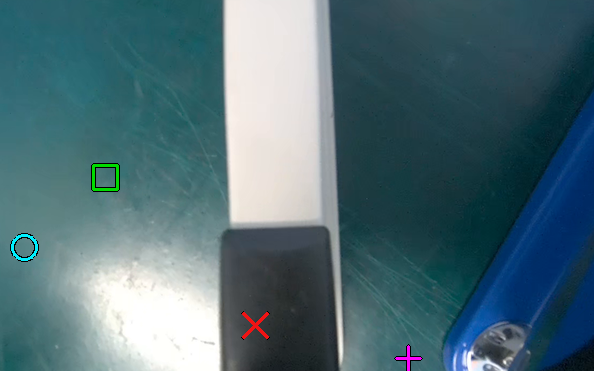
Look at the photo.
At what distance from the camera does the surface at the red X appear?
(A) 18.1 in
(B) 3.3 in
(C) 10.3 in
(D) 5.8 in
(B)
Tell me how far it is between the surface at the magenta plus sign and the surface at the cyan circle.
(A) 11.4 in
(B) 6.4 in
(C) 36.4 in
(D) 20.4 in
(B)
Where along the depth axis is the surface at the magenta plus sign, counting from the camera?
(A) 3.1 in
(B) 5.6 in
(B)
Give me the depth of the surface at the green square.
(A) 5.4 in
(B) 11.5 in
(A)
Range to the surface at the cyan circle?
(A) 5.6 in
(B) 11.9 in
(A)
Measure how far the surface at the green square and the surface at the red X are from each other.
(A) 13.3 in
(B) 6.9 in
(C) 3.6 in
(C)
